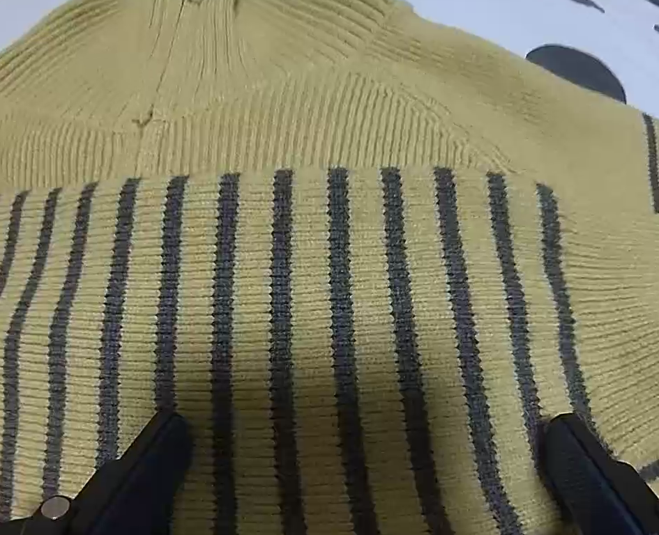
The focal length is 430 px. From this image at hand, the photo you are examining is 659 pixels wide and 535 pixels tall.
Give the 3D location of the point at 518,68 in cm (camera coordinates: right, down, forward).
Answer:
(8.6, -9.5, 17.2)

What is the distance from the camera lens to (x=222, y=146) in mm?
146

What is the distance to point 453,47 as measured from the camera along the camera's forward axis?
0.177 meters

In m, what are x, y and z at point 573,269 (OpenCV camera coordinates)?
(0.083, 0.000, 0.130)

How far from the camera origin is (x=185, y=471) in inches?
3.79

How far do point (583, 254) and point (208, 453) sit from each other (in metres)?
0.137

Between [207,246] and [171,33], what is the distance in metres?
0.136

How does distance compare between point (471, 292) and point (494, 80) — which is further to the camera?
point (494, 80)

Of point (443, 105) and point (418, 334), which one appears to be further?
point (443, 105)

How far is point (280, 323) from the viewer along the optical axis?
117mm

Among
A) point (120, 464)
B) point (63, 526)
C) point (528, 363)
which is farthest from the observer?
point (528, 363)

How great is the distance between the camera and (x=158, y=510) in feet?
0.267

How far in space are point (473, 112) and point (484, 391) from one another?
0.112m

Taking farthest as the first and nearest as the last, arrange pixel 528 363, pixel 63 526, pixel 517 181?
pixel 517 181 → pixel 528 363 → pixel 63 526

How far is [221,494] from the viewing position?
9.5cm

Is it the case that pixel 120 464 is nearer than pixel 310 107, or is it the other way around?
pixel 120 464

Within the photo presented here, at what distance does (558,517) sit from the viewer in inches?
3.52

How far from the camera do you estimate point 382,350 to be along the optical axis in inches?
4.48

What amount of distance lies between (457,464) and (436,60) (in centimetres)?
16.4

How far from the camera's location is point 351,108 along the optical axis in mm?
157

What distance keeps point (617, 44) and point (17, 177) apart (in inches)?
15.15

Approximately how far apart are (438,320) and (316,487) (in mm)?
57

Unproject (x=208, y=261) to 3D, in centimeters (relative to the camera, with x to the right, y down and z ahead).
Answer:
(-3.6, -0.2, 12.5)
